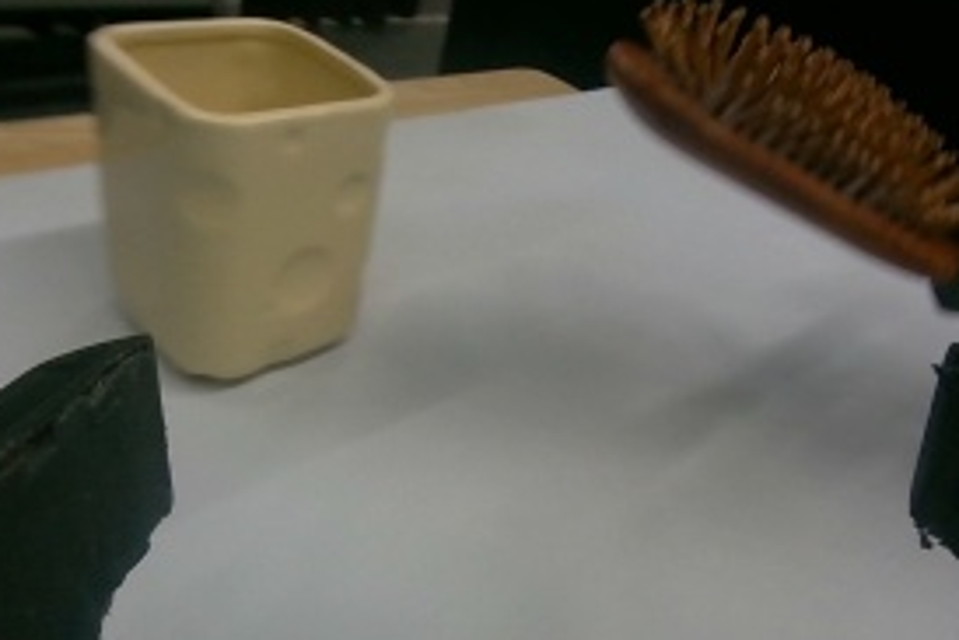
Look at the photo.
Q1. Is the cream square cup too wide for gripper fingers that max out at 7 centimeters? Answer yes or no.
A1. Yes

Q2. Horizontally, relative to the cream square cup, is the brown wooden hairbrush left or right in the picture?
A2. Right

